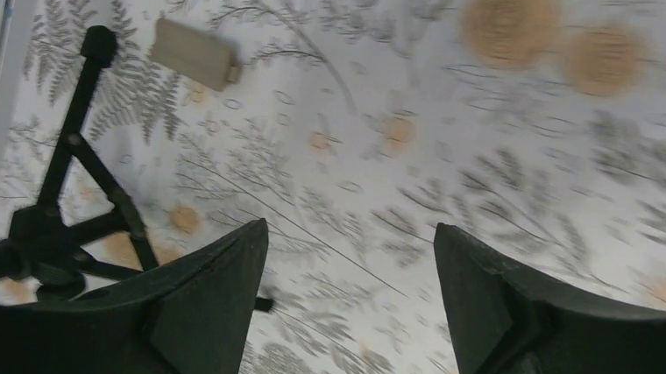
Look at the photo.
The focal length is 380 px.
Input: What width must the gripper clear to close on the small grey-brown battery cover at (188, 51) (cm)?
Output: 2.6 centimeters
